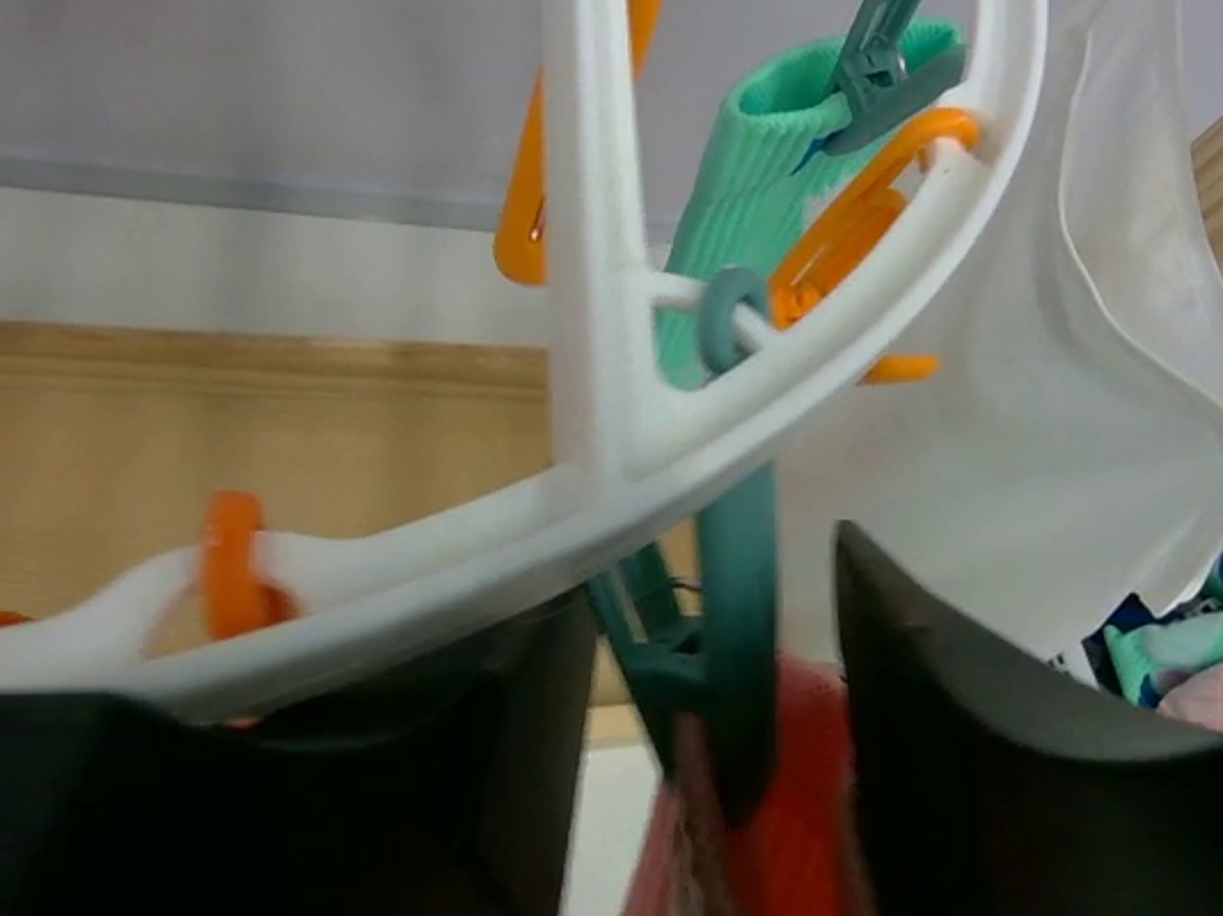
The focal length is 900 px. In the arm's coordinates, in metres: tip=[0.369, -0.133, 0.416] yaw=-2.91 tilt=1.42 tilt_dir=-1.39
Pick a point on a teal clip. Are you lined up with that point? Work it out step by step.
Teal clip: pixel (727, 635)
Going straight down, the gripper lands at: (709, 544)
Error right in the image ~ -0.004 m
Error up in the image ~ -0.023 m
Image right, in the arm's axes = (cos(yaw), sin(yaw)) = (cos(-2.91), sin(-2.91)) = (-0.973, -0.230)
Image up, in the arm's axes = (-sin(yaw), cos(yaw)) = (0.230, -0.973)
Move = error right * image right + error up * image up = -0.004 * (-0.973, -0.230) + (-0.023) * (0.230, -0.973) = (-0.001, 0.023) m
Target = tip + move = (0.369, -0.133) + (-0.001, 0.023) = (0.368, -0.110) m
Length of the move = sqrt((-0.001)**2 + 0.023**2) = 0.023 m
Lined up (within 0.02 m)? 0.023 >= 0.02, so no
